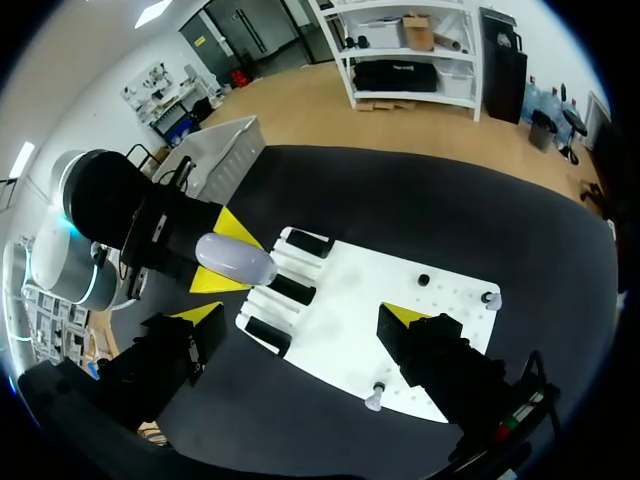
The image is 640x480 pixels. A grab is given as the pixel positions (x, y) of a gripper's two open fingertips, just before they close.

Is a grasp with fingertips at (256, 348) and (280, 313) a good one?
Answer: Yes

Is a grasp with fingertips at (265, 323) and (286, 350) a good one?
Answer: No

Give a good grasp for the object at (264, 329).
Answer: [[265, 350], [283, 320]]

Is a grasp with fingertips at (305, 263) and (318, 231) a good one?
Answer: Yes

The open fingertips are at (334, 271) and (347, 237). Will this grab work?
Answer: No

